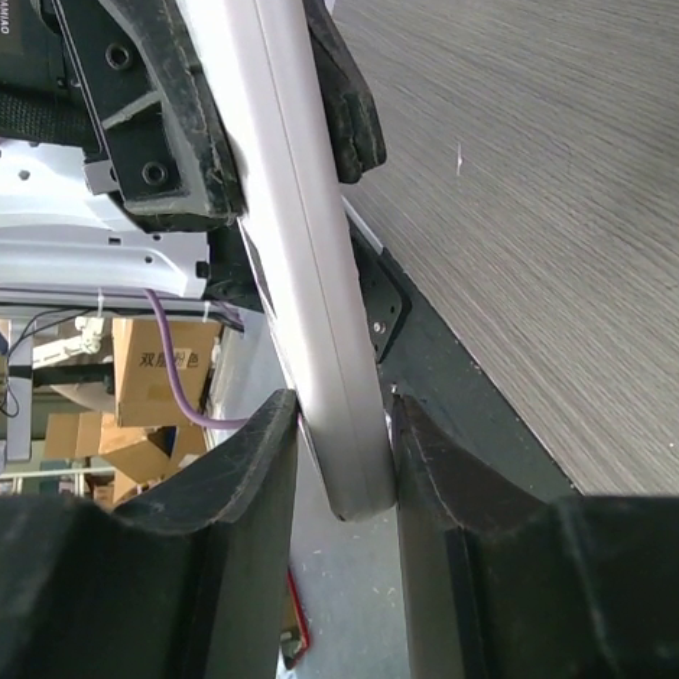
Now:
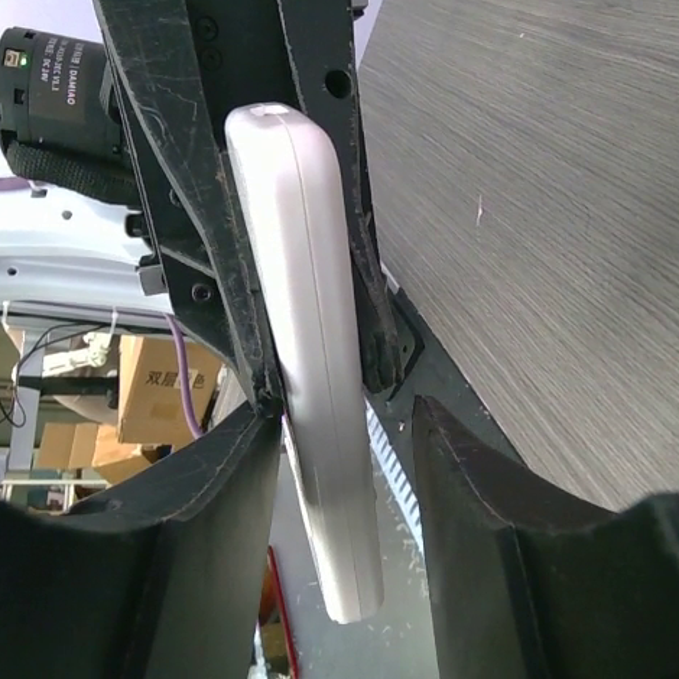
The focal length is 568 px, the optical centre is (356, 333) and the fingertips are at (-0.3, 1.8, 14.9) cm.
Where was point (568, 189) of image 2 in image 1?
[547, 128]
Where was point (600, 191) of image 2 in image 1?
[580, 127]
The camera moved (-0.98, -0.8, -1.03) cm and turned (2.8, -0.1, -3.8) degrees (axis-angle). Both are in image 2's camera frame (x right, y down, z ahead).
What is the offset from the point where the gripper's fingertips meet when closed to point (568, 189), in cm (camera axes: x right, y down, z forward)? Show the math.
Match in image 1: (547, 128)
Lens distortion: small, but the point shifts too little to triangulate reliably
Estimated depth ~ 34.6 cm
Right of the camera = (x - centre x) * depth / focal length = (568 - 356) * 34.6 / 568 = 12.9 cm
Down from the camera = (y - centre y) * depth / focal length = (189 - 333) * 34.6 / 568 = -8.8 cm
Offset = (right, down, depth) - fingertips = (12.9, -8.8, 34.6) - (-0.3, 1.8, 14.9) = (13.2, -10.6, 19.7) cm
Between the fingers? no
